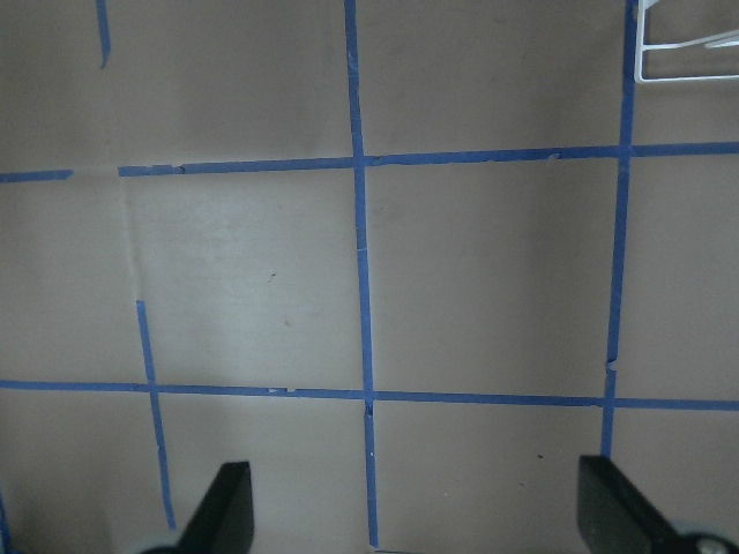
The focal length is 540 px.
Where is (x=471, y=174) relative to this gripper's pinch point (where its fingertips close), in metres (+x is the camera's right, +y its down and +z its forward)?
(0.080, -0.152, 0.336)

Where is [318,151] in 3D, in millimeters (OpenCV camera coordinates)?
(-51, -120, 513)

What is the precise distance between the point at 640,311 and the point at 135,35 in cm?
54.5

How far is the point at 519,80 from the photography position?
0.471 meters

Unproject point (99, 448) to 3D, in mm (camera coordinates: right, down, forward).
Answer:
(-322, 203, 635)

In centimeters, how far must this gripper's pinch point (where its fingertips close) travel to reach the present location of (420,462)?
43.8

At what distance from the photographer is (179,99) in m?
0.522

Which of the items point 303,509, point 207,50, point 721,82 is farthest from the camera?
point 303,509

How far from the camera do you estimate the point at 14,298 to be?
1.985 ft

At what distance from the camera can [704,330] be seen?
1.626 ft

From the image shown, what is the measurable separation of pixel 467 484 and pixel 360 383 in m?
0.156

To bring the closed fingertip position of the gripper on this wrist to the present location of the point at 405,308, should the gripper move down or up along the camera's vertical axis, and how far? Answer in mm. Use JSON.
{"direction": "up", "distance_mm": 26}

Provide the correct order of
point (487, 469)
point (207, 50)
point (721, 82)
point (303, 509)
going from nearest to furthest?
point (721, 82) < point (207, 50) < point (487, 469) < point (303, 509)

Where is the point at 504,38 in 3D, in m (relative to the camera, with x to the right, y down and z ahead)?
(0.114, -0.207, 0.465)

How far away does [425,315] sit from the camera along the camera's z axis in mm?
534

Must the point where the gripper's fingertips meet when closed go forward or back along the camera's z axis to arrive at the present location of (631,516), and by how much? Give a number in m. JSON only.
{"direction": "back", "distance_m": 0.045}

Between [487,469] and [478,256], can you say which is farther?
[487,469]

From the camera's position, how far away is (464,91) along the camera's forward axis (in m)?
0.480

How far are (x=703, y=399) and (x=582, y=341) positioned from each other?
0.127m

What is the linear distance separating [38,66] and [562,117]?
20.14 inches

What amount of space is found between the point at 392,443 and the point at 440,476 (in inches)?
2.45

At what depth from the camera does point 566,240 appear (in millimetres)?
497

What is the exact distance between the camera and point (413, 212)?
51.2 cm

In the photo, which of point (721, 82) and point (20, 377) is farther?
point (20, 377)

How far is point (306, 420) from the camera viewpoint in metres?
0.583

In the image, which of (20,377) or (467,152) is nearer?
(467,152)

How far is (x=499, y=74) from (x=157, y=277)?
0.396 m
